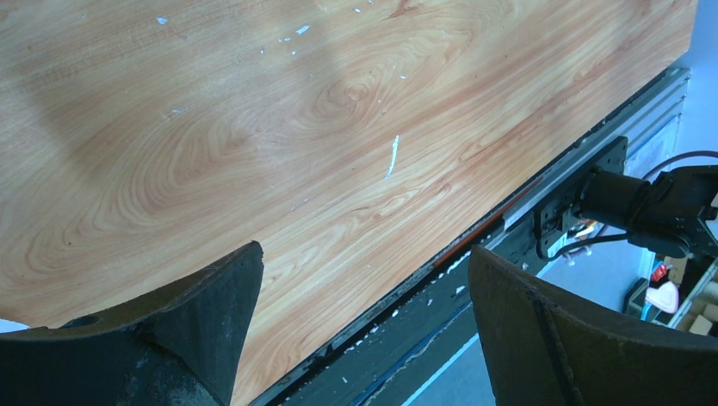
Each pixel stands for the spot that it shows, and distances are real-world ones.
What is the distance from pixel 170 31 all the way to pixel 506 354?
7.51 inches

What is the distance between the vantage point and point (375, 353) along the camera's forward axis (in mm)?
333

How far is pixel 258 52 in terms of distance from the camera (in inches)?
7.78

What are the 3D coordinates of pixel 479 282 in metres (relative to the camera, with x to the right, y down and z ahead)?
(0.043, 0.028, 0.131)

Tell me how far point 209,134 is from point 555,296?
0.575 feet

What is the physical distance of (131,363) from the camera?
0.215ft

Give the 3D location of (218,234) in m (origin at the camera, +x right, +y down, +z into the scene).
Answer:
(-0.081, 0.018, 0.216)

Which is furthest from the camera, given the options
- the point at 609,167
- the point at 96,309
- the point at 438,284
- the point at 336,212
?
the point at 609,167

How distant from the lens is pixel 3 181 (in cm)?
15.5

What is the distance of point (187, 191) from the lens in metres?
0.198

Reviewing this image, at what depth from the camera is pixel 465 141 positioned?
1.027 feet

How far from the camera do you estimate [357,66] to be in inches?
9.19

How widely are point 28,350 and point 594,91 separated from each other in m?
0.500

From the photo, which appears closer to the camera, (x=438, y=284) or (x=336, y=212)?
(x=336, y=212)

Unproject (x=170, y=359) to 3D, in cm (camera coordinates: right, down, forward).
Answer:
(-4.0, 3.3, 7.9)

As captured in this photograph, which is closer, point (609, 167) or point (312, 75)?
point (312, 75)

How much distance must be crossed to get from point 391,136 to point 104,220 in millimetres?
178

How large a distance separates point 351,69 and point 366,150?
5.4 centimetres

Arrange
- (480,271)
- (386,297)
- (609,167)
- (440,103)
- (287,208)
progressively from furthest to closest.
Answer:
(609,167) > (386,297) > (440,103) > (287,208) > (480,271)

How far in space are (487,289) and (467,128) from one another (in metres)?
0.214

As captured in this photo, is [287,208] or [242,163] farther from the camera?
[287,208]

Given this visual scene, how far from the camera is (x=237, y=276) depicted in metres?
0.119

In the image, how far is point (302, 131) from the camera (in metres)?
0.226
